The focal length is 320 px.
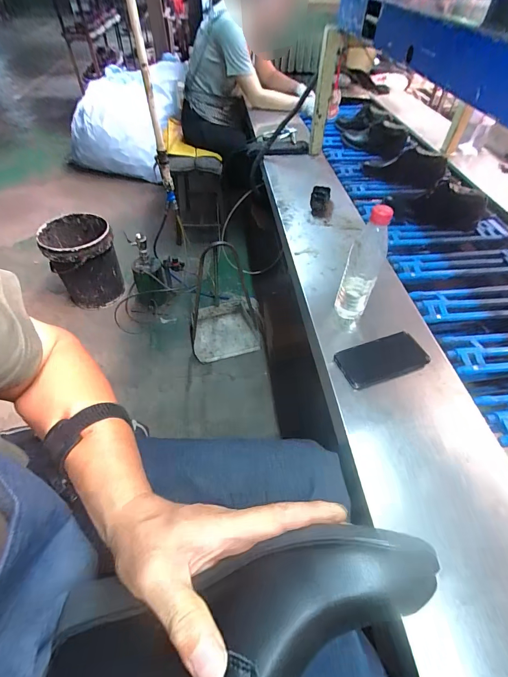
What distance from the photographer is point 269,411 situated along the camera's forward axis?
141.2 centimetres

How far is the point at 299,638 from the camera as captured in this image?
0.19 metres

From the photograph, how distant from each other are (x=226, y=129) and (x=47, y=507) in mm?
2256

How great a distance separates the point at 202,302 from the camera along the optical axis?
1.99 meters

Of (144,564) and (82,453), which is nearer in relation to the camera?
(144,564)

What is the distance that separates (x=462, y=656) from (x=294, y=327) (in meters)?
1.23

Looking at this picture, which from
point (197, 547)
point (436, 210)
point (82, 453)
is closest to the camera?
point (197, 547)

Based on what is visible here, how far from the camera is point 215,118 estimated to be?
1979mm

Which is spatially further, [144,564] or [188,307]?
[188,307]

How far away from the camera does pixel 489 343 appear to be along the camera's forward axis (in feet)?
2.34

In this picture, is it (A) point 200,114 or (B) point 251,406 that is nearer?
(B) point 251,406

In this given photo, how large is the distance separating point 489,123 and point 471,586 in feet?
5.45

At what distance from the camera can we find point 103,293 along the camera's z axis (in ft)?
6.10

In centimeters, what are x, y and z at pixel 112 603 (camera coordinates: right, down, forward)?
(-10.1, 18.9, 23.2)

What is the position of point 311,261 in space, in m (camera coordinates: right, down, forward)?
(0.146, -0.198, 0.831)

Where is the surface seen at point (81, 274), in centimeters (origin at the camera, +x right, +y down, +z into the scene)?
(-90.4, -33.7, 169.7)

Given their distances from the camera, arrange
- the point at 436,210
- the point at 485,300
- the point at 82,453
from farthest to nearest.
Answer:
the point at 436,210 > the point at 485,300 > the point at 82,453

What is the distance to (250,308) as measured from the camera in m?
1.77

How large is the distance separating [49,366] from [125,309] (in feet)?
5.19

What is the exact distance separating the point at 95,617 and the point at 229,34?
7.188 feet

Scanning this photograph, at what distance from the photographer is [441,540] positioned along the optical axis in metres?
0.42

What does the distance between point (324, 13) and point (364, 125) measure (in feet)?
4.12

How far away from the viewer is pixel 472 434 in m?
0.53
